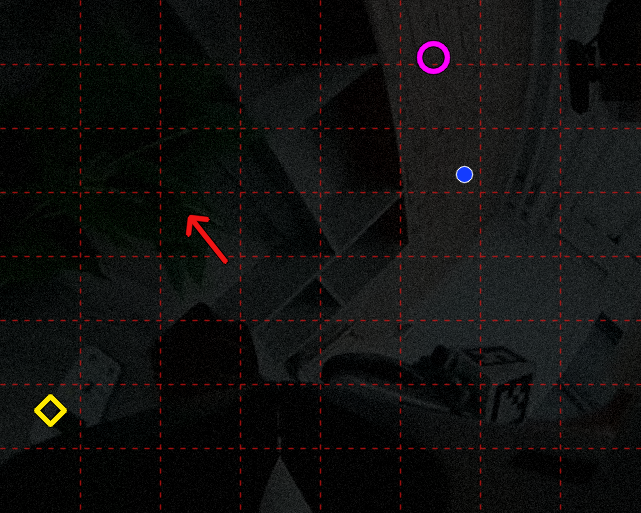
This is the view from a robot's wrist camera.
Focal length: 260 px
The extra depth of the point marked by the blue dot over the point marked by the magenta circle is 21.7 inches.
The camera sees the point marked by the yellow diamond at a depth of 5.1 inches.
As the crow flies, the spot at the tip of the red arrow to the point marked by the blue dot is 50.4 inches.
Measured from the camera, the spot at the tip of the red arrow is 6.9 inches away.
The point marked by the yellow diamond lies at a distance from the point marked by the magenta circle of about 38.1 inches.
